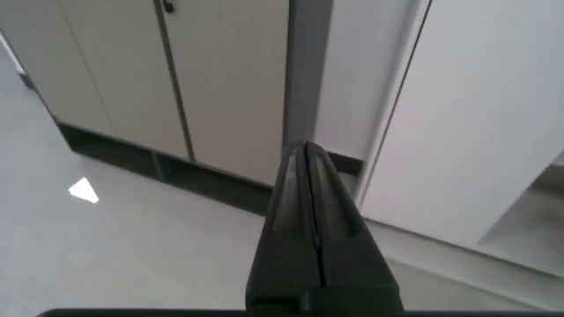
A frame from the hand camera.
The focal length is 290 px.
From the lens, the spot at (140, 31) is about 17 inches away.
In camera coordinates, the spot at (493, 130) has a depth of 14 inches.
Comparing how far the spot at (205, 19) and the spot at (235, 120) are from the camera, the nearer is the spot at (205, 19).
